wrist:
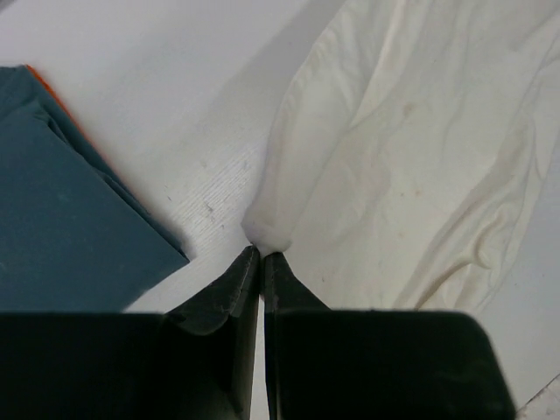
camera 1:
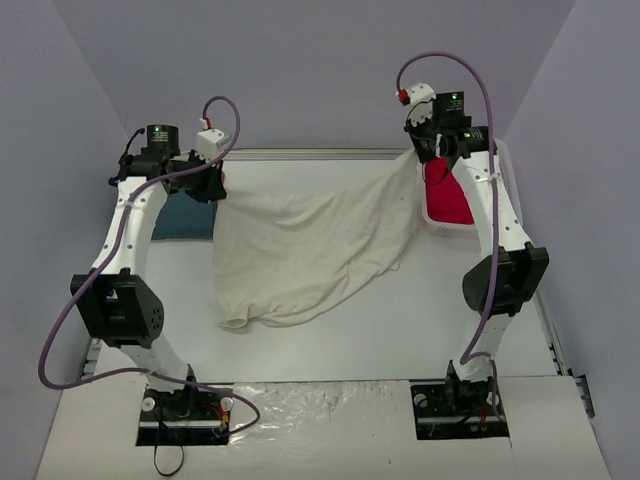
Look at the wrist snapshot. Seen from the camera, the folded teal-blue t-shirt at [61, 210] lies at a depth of 11.6 inches.
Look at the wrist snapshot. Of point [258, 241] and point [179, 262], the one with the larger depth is point [179, 262].
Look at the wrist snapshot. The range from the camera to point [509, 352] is 15.6 inches.
